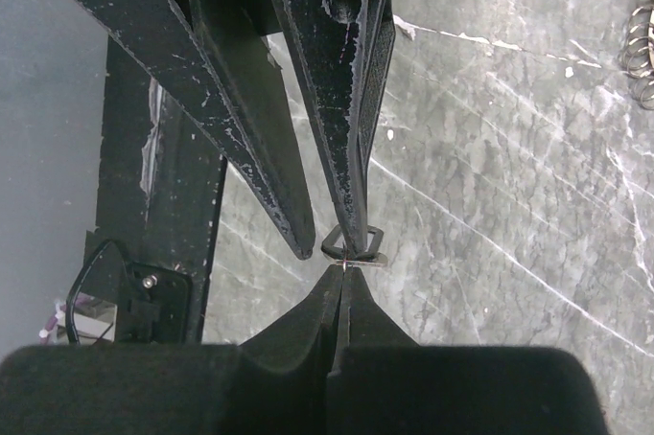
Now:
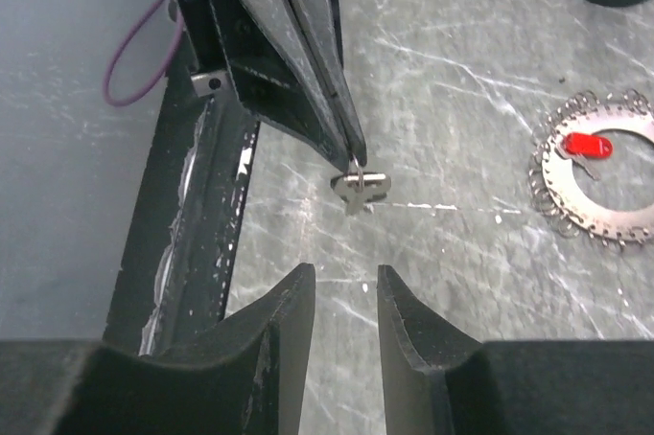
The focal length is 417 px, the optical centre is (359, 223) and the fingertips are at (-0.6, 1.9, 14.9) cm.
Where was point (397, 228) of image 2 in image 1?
[440, 66]
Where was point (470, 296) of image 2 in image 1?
[508, 162]
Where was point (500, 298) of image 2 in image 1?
[541, 169]
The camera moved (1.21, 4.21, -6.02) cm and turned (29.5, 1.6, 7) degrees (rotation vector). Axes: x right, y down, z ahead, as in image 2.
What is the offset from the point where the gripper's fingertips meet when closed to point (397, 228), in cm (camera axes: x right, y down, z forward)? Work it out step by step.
In image 1: (440, 66)
Lens distortion: small
Without the rotation = (440, 66) rotated by (-29.5, -1.6, -7) degrees = (418, 280)
Parallax in y = 280 − 228 = 52 px
Pixels from centre = 280 − 223 = 57 px
Depth = (focal length × move down − pixels from centre × move ahead) / parallax = (417 × 4.21 − 57 × (-6.02)) / 52 = (1755.57 − (-343.14)) / 52 = 2098.71 / 52 = 40.4 cm
Right of the camera = (x − centre x) × depth / focal length = (397 − 359) × 40.4 / 417 = 3.7 cm
Down from the camera = (y − centre y) × depth / focal length = (228 − 223) × 40.4 / 417 = 0.5 cm
Offset = (right, down, depth) − fingertips = (3.7, 0.5, 40.4) − (-0.6, 1.9, 14.9) = (4.3, -1.4, 25.5) cm
Between the fingers? no
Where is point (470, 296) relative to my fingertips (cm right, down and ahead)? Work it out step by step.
In image 1: (508, 162)
Lens distortion: small
Without the rotation = (508, 162) rotated by (-29.5, -1.6, -7) degrees = (507, 365)
Parallax in y = 365 − 296 = 69 px
Pixels from centre = 365 − 223 = 142 px
Depth = (focal length × move down − pixels from centre × move ahead) / parallax = (417 × 4.21 − 142 × (-6.02)) / 69 = (1755.57 − (-854.84)) / 69 = 2610.41 / 69 = 37.8 cm
Right of the camera = (x − centre x) × depth / focal length = (470 − 359) × 37.8 / 417 = 10.1 cm
Down from the camera = (y − centre y) × depth / focal length = (296 − 223) × 37.8 / 417 = 6.6 cm
Offset = (right, down, depth) − fingertips = (10.1, 6.6, 37.8) − (-0.6, 1.9, 14.9) = (10.7, 4.7, 22.9) cm
Between the fingers? no
